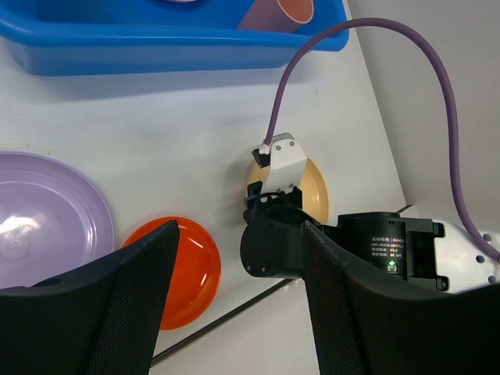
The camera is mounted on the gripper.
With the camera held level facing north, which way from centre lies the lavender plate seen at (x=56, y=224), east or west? west
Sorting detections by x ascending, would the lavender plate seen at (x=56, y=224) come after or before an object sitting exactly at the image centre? before
